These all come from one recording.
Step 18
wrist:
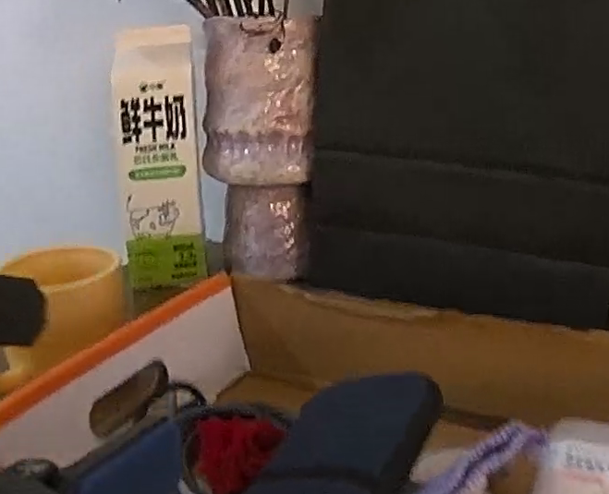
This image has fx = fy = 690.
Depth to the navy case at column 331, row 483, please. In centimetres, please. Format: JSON {"answer_cm": 25.0}
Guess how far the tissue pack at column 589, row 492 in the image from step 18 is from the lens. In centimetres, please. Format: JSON {"answer_cm": 25.8}
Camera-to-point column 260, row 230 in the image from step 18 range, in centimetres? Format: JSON {"answer_cm": 63.5}
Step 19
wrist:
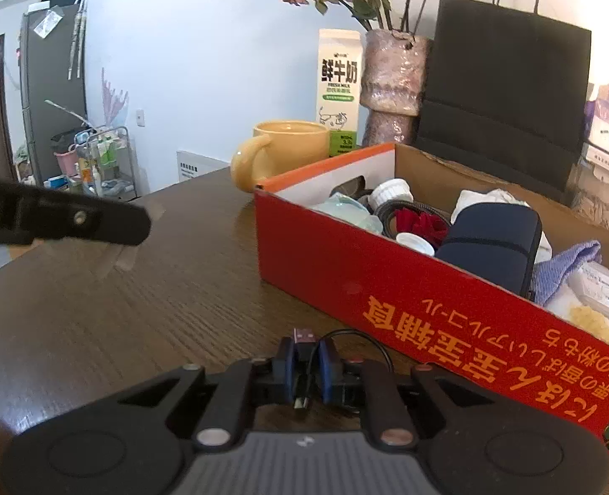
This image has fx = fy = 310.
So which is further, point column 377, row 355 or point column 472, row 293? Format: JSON {"answer": "point column 377, row 355"}
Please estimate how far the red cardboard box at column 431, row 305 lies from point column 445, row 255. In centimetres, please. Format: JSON {"answer_cm": 6.0}
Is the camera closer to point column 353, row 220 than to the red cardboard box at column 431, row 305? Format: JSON {"answer": false}
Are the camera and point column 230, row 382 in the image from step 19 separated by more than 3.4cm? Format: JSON {"answer": true}
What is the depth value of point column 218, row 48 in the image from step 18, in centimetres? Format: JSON {"answer_cm": 58.5}
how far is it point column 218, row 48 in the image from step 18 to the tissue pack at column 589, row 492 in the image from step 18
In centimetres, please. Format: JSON {"answer_cm": 47.1}
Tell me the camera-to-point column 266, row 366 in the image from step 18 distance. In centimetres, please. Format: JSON {"answer_cm": 45.7}
